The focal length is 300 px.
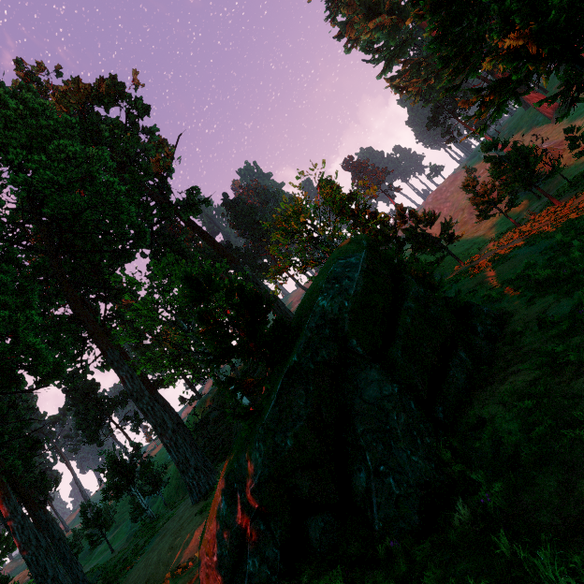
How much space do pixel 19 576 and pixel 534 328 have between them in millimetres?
103454

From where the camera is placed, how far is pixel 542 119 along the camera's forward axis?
50.4m

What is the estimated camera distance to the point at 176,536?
1288 cm

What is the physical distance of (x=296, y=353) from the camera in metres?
5.93

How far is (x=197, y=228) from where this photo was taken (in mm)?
32546

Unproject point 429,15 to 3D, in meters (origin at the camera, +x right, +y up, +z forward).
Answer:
(5.81, 11.76, 12.81)

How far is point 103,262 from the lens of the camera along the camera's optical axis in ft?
102

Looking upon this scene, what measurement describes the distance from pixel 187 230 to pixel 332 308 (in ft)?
133

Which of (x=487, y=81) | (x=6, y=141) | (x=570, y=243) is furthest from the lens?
(x=487, y=81)

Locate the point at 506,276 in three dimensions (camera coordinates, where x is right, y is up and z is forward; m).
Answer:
(7.92, 0.57, 11.16)

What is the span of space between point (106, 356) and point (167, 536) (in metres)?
10.8

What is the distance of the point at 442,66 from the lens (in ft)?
47.7

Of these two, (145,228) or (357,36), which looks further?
(357,36)

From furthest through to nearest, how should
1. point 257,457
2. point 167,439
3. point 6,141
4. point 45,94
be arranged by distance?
1. point 45,94
2. point 6,141
3. point 167,439
4. point 257,457

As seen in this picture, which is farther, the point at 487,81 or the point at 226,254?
the point at 487,81

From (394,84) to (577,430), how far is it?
6004cm

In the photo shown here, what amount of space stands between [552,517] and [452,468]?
1.37m

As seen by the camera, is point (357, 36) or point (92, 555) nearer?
point (92, 555)

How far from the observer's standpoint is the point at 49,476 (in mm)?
74508

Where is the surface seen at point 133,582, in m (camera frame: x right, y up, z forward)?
(-6.58, -12.03, 12.32)

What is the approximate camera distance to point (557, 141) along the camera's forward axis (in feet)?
119

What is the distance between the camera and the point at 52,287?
85.9ft

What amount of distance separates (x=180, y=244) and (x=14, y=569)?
100411 millimetres
